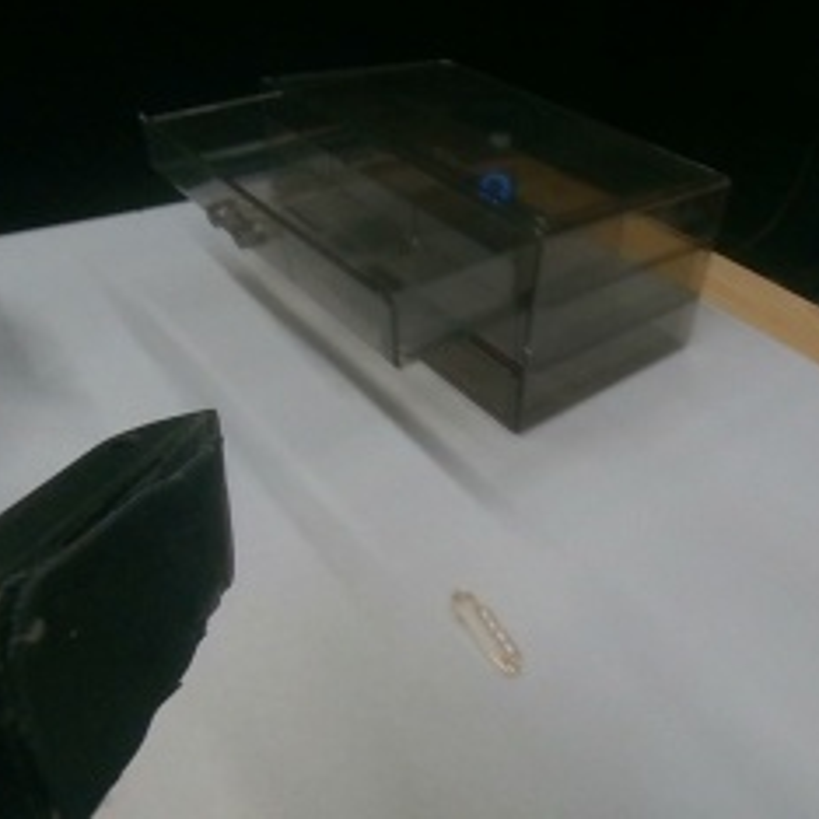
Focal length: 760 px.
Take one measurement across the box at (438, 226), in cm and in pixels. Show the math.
Actual size ≈ 29.8 cm
Edges: (170, 115), (687, 330)
Size in the image = √((687 - 170)² + (330 - 115)²) = 560 px
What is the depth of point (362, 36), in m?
0.660
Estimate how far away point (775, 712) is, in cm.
26.2
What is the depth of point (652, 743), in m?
0.249
